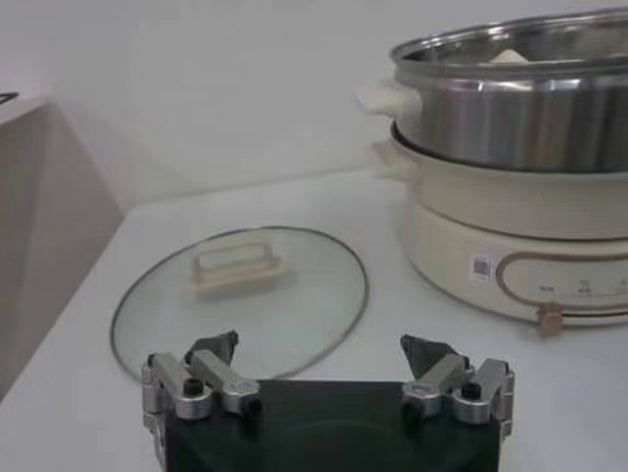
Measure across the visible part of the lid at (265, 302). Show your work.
True size ≈ 27.8 cm
Endpoints: (121, 302), (365, 302)
Apparent size = 365 - 121 = 244 px
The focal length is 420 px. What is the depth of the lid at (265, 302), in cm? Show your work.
Depth = focal length · true size / apparent size = 420 · 27.8 / 244 = 47.9 cm
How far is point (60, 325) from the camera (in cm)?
46.8
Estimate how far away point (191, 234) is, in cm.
61.1
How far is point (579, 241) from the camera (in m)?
0.32
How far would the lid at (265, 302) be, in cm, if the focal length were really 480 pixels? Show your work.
Depth = focal length · true size / apparent size = 480 · 27.8 / 244 = 54.7 cm
